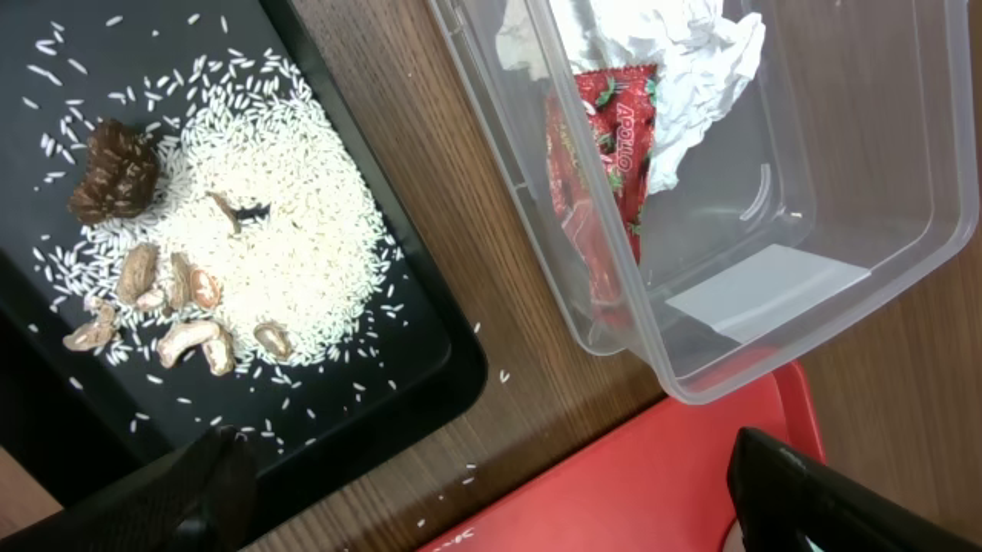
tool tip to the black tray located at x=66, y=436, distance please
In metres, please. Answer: It's 0.238 metres.
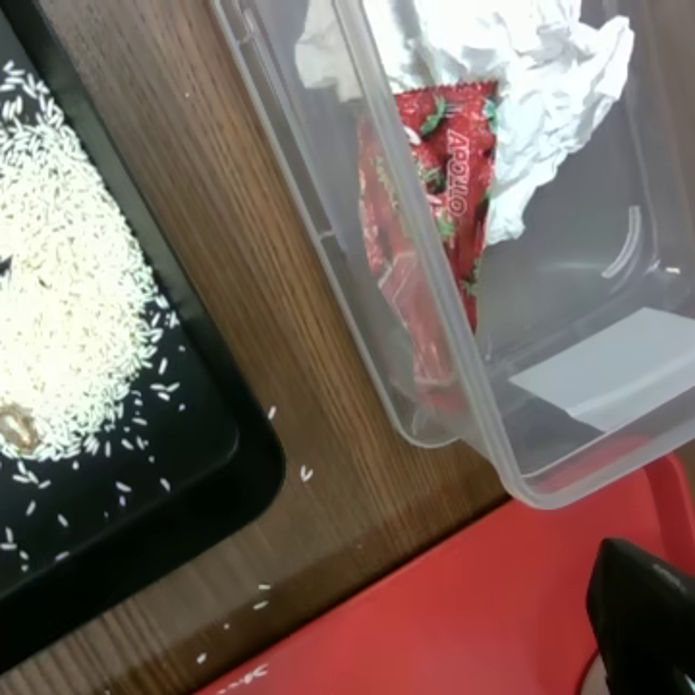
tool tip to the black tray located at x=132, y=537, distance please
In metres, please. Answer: It's 0.198 metres.
